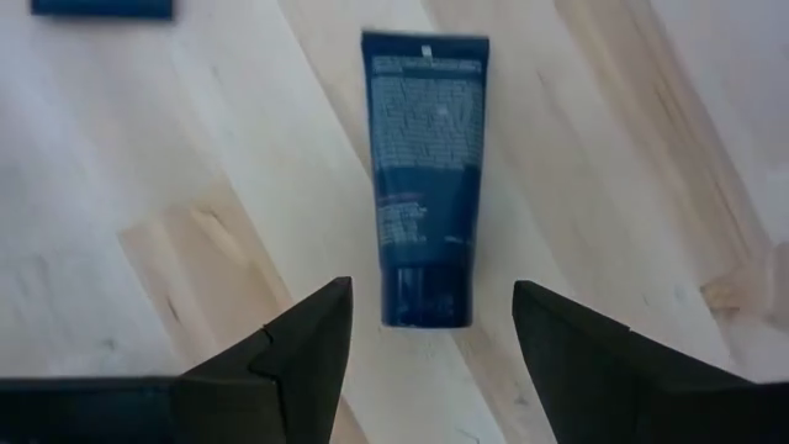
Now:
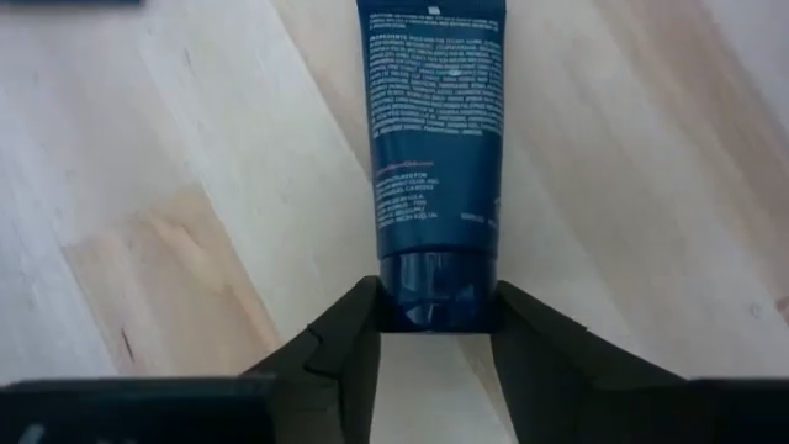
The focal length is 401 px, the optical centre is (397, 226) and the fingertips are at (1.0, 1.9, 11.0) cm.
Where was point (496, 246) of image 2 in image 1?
[472, 260]
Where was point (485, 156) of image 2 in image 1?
[465, 187]
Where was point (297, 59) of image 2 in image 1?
[310, 74]
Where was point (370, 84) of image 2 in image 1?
[373, 120]
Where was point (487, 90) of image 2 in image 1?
[469, 127]
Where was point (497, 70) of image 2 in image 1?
[478, 109]
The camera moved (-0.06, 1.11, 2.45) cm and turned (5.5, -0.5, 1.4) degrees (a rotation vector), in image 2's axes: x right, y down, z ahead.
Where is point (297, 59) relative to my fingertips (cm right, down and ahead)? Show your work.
Match in image 1: (310, 74)
Lens distortion: small
Without the rotation = (310, 74) rotated by (-5.5, 0.5, -1.4) degrees = (313, 119)
Parallax in y = 119 - 59 = 60 px
Pixels from centre = 119 - 226 = -107 px
Depth = (focal length * move down - pixels from centre * move ahead) / parallax = (401 * 1.11 - (-107) * 2.45) / 60 = (445.11 - (-262.15)) / 60 = 707.26 / 60 = 11.8 cm
Right of the camera = (x - centre x) * depth / focal length = (297 - 397) * 11.8 / 401 = -2.9 cm
Down from the camera = (y - centre y) * depth / focal length = (59 - 226) * 11.8 / 401 = -4.9 cm
From the fingertips = (right, down, depth) - fingertips = (-2.9, -4.9, 11.8) - (1.0, 1.9, 11.0) = (-3.9, -6.8, 0.8) cm
If I closed now, would that point be between the fingertips? no
